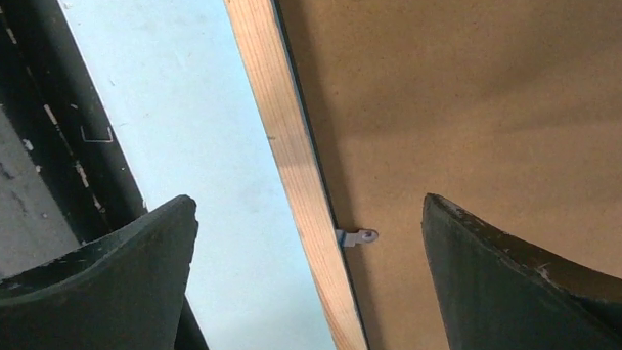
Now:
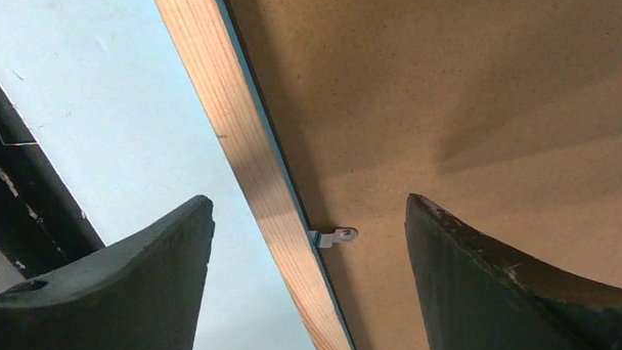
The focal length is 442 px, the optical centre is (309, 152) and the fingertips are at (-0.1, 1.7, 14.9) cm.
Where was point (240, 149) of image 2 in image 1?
[286, 151]
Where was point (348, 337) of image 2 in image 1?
[364, 337]
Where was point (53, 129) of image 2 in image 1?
[132, 128]
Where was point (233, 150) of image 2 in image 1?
[280, 152]
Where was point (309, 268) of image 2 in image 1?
[334, 264]
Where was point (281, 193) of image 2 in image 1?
[316, 193]
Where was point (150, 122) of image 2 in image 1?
[211, 126]
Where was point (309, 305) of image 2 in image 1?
[332, 299]
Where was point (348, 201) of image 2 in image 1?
[371, 204]
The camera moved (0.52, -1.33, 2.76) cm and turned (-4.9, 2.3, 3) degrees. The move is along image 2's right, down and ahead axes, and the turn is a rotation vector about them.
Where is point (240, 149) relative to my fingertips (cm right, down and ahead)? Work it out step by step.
In image 1: (286, 151)
Lens distortion: small
Corrected for the turn = (286, 151) rotated by (4.9, -2.3, -3) degrees = (267, 115)
Disparity in y = 115 - 149 = -34 px
Pixels from centre = 115 - 152 = -37 px
Depth = (focal length * move down - pixels from centre * move ahead) / disparity = (442 * (-1.33) - (-37) * 2.76) / (-34) = (-587.86 - (-102.12)) / (-34) = -485.74 / (-34) = 14.3 cm
Right of the camera = (x - centre x) * depth / focal length = (240 - 309) * 14.3 / 442 = -2.2 cm
Down from the camera = (y - centre y) * depth / focal length = (149 - 152) * 14.3 / 442 = -0.1 cm
Offset = (right, down, depth) - fingertips = (-2.2, -0.1, 14.3) - (-0.1, 1.7, 14.9) = (-2.1, -1.8, -0.6) cm
Between the fingers? maybe
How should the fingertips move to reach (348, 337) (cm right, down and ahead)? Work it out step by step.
In image 1: (364, 337)
Lens distortion: small
Corrected for the turn = (364, 337) rotated by (4.9, -2.3, -3) degrees = (353, 291)
Disparity in y = 291 - 337 = -46 px
Pixels from centre = 291 - 152 = 139 px
Depth = (focal length * move down - pixels from centre * move ahead) / disparity = (442 * (-1.33) - 139 * 2.76) / (-46) = (-587.86 - 383.64) / (-46) = -971.5 / (-46) = 21.1 cm
Right of the camera = (x - centre x) * depth / focal length = (348 - 309) * 21.1 / 442 = 1.9 cm
Down from the camera = (y - centre y) * depth / focal length = (337 - 152) * 21.1 / 442 = 8.8 cm
Offset = (right, down, depth) - fingertips = (1.9, 8.8, 21.1) - (-0.1, 1.7, 14.9) = (2.0, 7.1, 6.2) cm
Between the fingers? no
